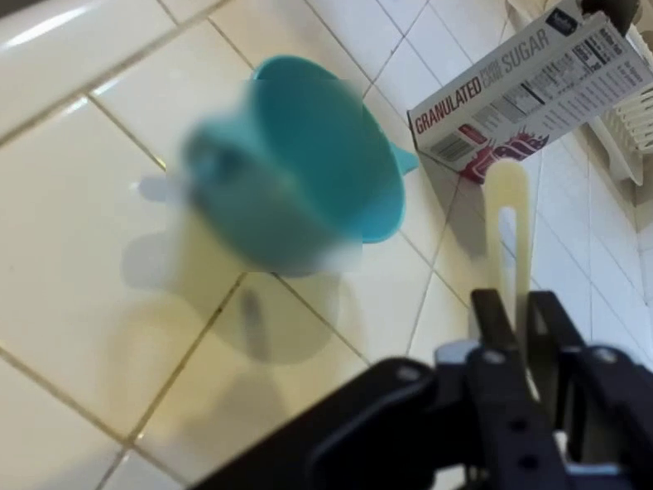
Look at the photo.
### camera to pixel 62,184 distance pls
~25.4 centimetres

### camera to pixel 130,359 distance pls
~24.0 centimetres

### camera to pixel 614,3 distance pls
~39.6 centimetres

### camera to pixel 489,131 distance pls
~46.7 centimetres

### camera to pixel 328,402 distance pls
~11.1 centimetres

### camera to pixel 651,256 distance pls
~83.2 centimetres

